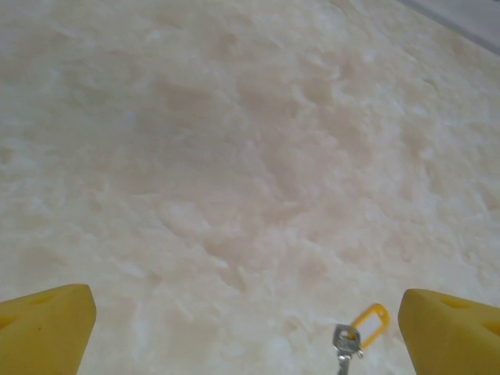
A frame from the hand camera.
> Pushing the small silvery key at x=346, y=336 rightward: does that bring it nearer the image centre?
no
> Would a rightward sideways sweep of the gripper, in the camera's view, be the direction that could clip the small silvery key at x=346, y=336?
yes
